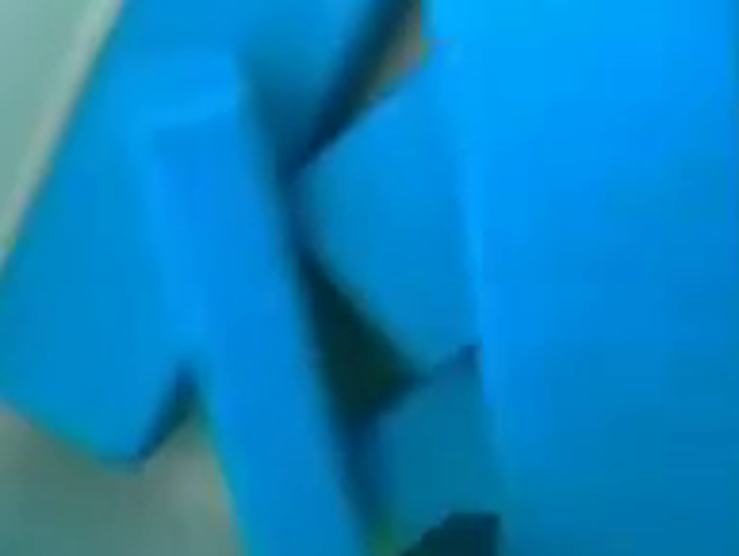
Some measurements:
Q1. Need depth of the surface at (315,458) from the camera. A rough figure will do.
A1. 6 in

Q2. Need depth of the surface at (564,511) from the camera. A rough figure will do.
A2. 4 in

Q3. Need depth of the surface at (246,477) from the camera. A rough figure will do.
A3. 6 in

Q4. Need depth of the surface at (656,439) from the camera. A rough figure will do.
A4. 4 in

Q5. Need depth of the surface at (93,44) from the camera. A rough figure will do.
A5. 7 in

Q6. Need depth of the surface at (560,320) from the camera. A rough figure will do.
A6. 4 in

